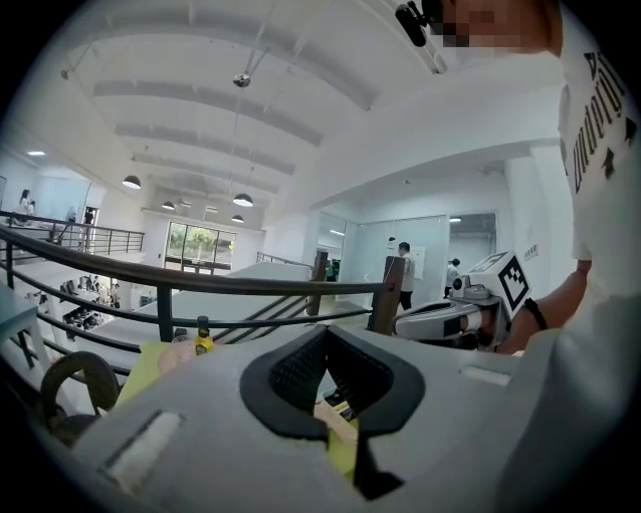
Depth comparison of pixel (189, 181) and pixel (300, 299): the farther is pixel (189, 181).
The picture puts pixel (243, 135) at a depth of 2.88 m.
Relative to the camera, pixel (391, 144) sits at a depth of 1.47 m.
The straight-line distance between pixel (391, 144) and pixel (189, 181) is 7.13 m.
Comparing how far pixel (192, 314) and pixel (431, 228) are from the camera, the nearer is pixel (192, 314).
